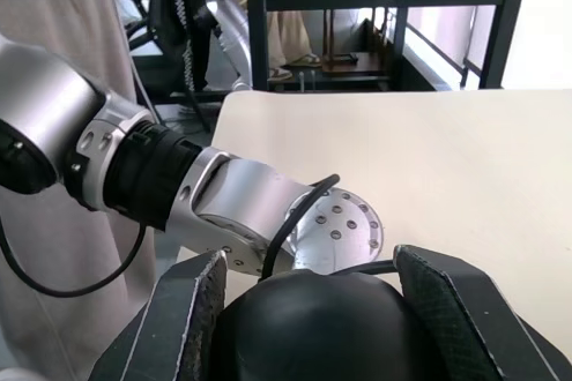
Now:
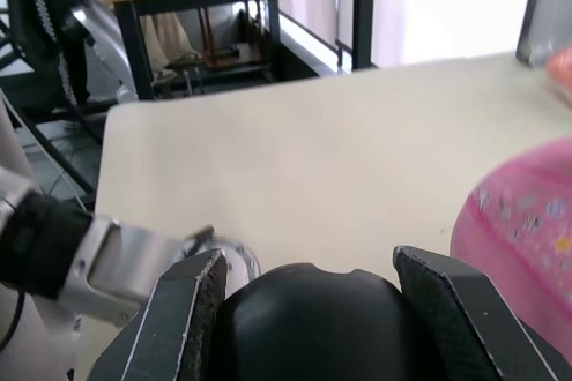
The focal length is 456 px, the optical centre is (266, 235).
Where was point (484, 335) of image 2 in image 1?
on the gripper
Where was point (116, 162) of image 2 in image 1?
[225, 146]
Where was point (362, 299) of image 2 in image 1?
on the gripper
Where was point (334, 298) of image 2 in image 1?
on the gripper
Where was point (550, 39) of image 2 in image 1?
out of view
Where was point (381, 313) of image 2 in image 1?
on the gripper
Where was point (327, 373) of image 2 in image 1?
on the gripper
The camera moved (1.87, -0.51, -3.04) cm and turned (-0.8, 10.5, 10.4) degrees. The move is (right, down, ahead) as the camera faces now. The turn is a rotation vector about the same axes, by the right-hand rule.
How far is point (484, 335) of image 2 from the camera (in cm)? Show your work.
In image 1: it moves with the camera, so can't triangulate
Depth ≈ 6.3 cm
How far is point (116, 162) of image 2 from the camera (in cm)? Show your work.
In image 1: (225, 146)
Lens distortion: small
Without the rotation = (225, 146) rotated by (0.8, -10.5, -10.4) degrees = (122, 153)
Parallax in y = 153 − 162 = -9 px, too small to triangulate
Depth ≈ 55.1 cm
